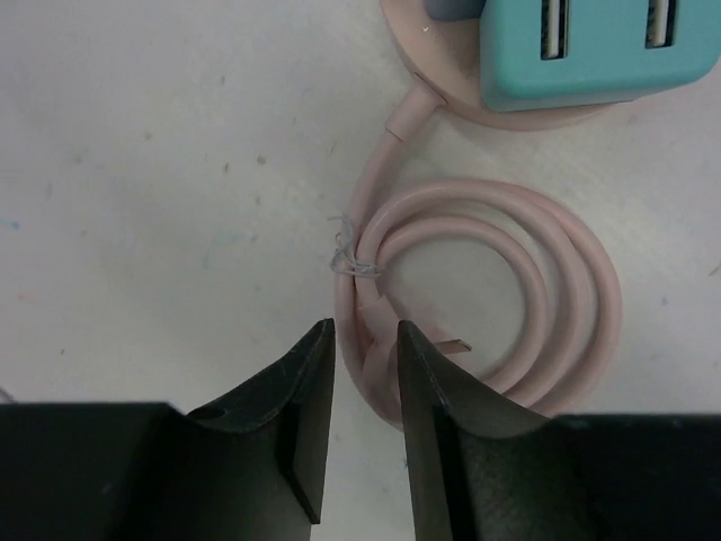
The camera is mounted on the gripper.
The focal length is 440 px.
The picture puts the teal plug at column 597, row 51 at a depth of 3.3 in.
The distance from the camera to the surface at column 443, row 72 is 5.5 in.
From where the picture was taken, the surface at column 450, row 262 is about 6.6 in away.
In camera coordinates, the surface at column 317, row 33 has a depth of 6.2 in.
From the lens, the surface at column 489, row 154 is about 6.2 in away.
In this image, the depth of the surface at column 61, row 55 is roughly 7.1 in.
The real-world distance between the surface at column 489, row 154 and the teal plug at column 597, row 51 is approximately 2.9 in.
